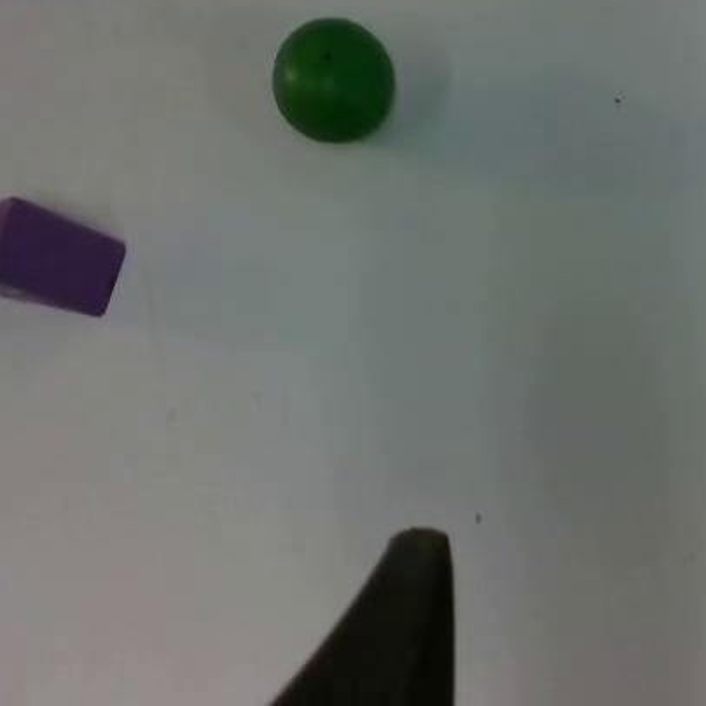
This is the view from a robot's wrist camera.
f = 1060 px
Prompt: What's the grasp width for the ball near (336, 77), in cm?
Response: 4.4 cm

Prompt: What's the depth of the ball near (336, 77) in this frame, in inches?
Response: 14.9 in

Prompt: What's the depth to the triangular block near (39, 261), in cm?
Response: 36.9 cm

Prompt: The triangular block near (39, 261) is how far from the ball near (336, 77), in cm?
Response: 12.0 cm

